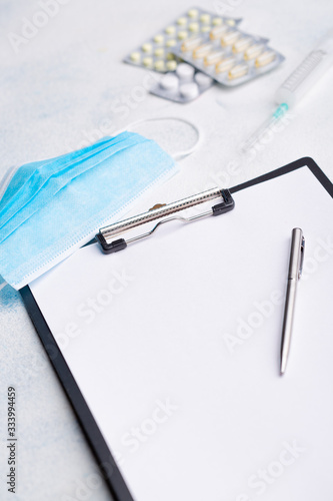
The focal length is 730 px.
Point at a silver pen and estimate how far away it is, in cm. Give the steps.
Position in the image: (291, 293)
Opposite edges: (281, 375), (299, 228)
Size in pixels = sqrt((299 - 281)^2 + (375 - 228)^2) = 148 px
Actual size ≈ 11.0 cm
Depth = focal length * actual size / size in pixels = 730 * 11.0 / 148 = 54.3 cm
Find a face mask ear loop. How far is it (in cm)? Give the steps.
Position in the image: (178, 153)
Opposite edges: (132, 122), (198, 144)
Size in pixels = sqrt((198 - 132)^2 + (144 - 122)^2) = 70 px
Actual size ≈ 6.1 cm
Depth = focal length * actual size / size in pixels = 730 * 6.1 / 70 = 63.6 cm
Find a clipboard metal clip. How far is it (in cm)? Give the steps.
Position in the image: (166, 215)
Opposite edges: (97, 240), (230, 194)
Size in pixels = sqrt((230 - 97)^2 + (240 - 194)^2) = 141 px
Actual size ≈ 11.1 cm
Depth = focal length * actual size / size in pixels = 730 * 11.1 / 141 = 57.5 cm
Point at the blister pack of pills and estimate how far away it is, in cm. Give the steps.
Position in the image: (173, 36)
Opposite edges: (130, 63), (240, 19)
Size in pixels = sqrt((240 - 130)^2 + (63 - 19)^2) = 118 px
Actual size ≈ 11.9 cm
Depth = focal length * actual size / size in pixels = 730 * 11.9 / 118 = 73.6 cm
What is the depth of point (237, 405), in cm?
49.8
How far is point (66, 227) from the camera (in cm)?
58.2
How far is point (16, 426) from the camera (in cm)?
51.2
